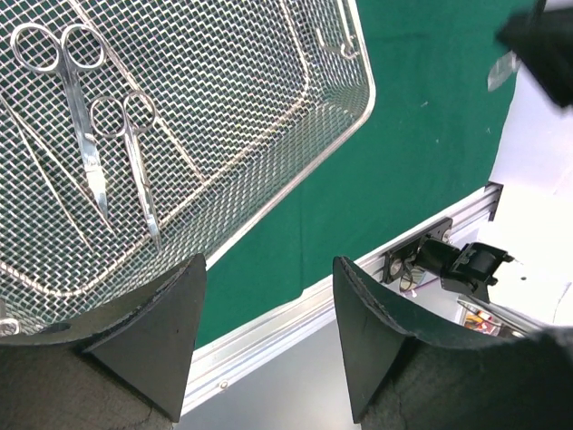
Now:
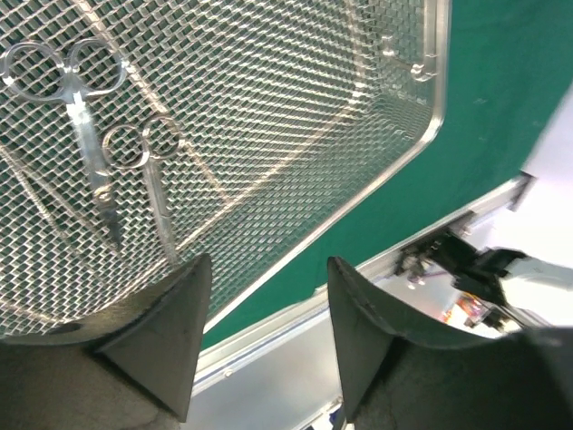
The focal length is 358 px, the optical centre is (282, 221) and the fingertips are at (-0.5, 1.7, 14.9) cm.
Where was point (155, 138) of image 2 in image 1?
[134, 112]
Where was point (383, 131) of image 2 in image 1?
[332, 114]
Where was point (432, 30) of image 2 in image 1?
[348, 15]
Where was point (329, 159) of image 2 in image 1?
[290, 142]
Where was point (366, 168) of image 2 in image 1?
[321, 142]
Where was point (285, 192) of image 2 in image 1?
[254, 175]
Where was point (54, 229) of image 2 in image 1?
[49, 190]
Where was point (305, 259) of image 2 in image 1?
[287, 257]
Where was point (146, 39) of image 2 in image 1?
[123, 28]
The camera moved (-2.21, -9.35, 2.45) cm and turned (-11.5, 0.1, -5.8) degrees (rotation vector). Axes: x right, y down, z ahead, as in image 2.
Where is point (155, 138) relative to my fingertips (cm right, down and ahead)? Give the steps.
Same point in image 1: (134, 112)
Lens distortion: small
Corrected for the turn = (134, 112) rotated by (11.5, -0.1, 5.8) degrees = (136, 11)
Parallax in y = 11 - 138 = -127 px
Pixels from centre = 11 - 221 = -210 px
Depth = (focal length * move down - pixels from centre * move ahead) / parallax = (358 * (-9.35) - (-210) * 2.45) / (-127) = (-3347.3 - (-514.5)) / (-127) = -2832.8 / (-127) = 22.3 cm
Right of the camera = (x - centre x) * depth / focal length = (155 - 282) * 22.3 / 358 = -7.9 cm
Down from the camera = (y - centre y) * depth / focal length = (138 - 221) * 22.3 / 358 = -5.2 cm
From the fingertips = (right, down, depth) - fingertips = (-7.9, -5.2, 22.3) - (-0.5, 1.7, 14.9) = (-7.4, -6.9, 7.4) cm
Between the fingers? no
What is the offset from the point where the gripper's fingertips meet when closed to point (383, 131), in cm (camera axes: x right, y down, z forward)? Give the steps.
Same point in image 1: (332, 114)
Lens distortion: small
Corrected for the turn = (332, 114) rotated by (11.5, -0.1, 5.8) degrees = (351, 36)
Parallax in y = 36 - 131 = -95 px
Pixels from centre = 36 - 221 = -185 px
Depth = (focal length * move down - pixels from centre * move ahead) / parallax = (358 * (-9.35) - (-185) * 2.45) / (-95) = (-3347.3 - (-453.25)) / (-95) = -2894.05 / (-95) = 30.5 cm
Right of the camera = (x - centre x) * depth / focal length = (383 - 282) * 30.5 / 358 = 8.6 cm
Down from the camera = (y - centre y) * depth / focal length = (131 - 221) * 30.5 / 358 = -7.7 cm
From the fingertips = (right, down, depth) - fingertips = (8.6, -7.7, 30.5) - (-0.5, 1.7, 14.9) = (9.1, -9.4, 15.6) cm
Between the fingers? no
